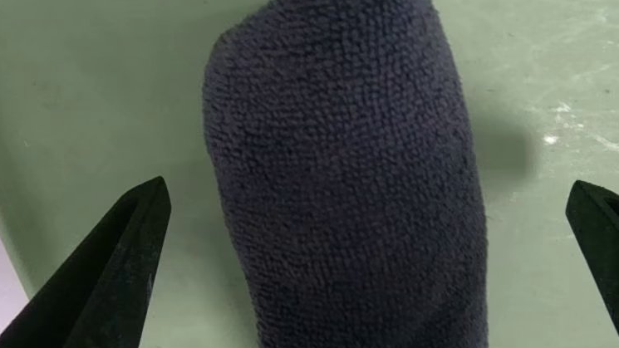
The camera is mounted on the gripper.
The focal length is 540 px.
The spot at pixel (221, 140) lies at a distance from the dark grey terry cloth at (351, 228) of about twenty-eight millimetres.
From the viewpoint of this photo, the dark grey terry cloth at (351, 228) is ninety-three millimetres away.
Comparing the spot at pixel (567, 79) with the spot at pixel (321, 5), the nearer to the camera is the spot at pixel (321, 5).
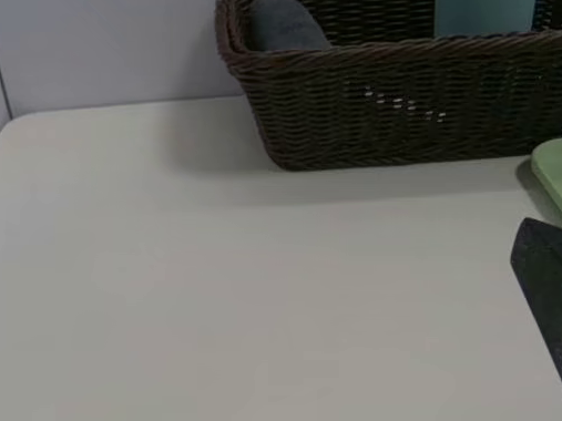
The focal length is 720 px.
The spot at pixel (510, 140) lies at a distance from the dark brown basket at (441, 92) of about seventy-two millimetres.
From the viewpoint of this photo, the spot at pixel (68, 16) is six hundred thirty millimetres away.
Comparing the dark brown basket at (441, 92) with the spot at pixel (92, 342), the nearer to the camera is the spot at pixel (92, 342).
